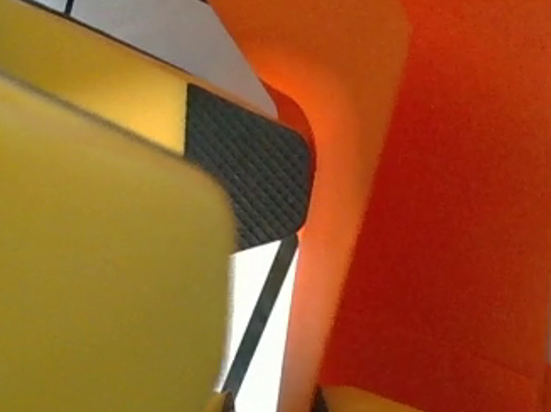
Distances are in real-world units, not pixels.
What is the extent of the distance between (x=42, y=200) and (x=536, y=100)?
68 millimetres

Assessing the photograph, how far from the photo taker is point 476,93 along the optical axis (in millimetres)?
88

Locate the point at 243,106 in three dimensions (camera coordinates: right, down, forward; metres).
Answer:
(-0.005, -0.015, 0.103)

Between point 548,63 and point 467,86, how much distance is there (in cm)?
1.1

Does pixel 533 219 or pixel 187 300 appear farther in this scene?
pixel 533 219

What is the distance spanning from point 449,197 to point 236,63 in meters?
0.05

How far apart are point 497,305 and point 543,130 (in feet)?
0.07

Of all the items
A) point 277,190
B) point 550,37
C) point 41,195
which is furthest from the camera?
point 277,190

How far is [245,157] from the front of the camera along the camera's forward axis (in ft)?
0.34

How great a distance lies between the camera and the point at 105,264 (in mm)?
35

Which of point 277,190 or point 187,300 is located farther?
point 277,190

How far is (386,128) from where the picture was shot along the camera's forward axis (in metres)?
0.10

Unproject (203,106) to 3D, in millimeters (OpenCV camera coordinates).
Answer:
(-11, -16, 103)

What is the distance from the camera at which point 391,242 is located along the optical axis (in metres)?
0.10

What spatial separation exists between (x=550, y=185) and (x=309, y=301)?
4.3 cm

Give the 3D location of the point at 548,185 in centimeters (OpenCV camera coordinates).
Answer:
(3.3, -0.3, 8.2)

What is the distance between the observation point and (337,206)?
10.4 cm

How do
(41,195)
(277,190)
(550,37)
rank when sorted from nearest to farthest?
(41,195) → (550,37) → (277,190)

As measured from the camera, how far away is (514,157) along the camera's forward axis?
0.09 metres

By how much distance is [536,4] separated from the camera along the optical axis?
8.3cm

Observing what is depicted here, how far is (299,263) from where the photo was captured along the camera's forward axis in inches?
4.41

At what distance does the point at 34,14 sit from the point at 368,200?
62 millimetres
